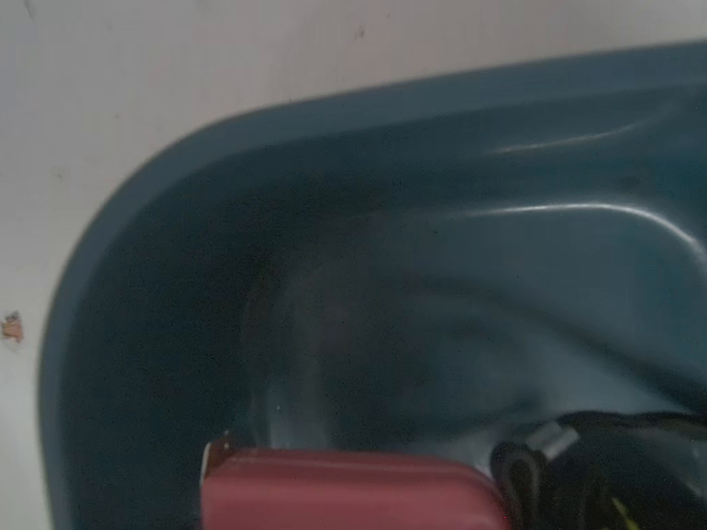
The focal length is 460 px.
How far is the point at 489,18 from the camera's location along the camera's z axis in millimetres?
132

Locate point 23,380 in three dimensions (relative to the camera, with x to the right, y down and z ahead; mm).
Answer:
(-111, 37, 151)

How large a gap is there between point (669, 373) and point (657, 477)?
0.03m

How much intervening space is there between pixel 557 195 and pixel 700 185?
0.03 m

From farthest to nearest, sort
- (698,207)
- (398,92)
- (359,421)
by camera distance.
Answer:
(359,421) → (698,207) → (398,92)

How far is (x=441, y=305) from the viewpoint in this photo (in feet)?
0.43

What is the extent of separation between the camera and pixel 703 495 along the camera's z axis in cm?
12.8

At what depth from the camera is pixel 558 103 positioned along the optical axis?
7.0 cm

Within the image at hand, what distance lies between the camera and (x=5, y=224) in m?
0.15

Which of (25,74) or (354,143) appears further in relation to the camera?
(25,74)

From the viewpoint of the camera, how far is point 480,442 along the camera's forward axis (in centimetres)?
13.4

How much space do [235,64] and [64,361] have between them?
0.314 feet

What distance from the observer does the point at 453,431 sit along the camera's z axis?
135mm

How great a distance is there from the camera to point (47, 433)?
83 mm

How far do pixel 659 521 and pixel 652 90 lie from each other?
0.11 metres

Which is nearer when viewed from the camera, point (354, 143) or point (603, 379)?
point (354, 143)

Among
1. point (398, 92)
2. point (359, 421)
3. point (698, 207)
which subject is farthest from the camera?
point (359, 421)

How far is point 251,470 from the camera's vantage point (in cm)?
8.4

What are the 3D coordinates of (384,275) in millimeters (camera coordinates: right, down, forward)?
(9, 3, 133)

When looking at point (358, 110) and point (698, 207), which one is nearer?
point (358, 110)

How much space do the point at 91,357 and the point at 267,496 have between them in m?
0.04

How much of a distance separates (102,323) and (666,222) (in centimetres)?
13.3

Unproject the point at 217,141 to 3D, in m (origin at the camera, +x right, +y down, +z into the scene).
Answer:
(-0.021, -0.018, 0.072)
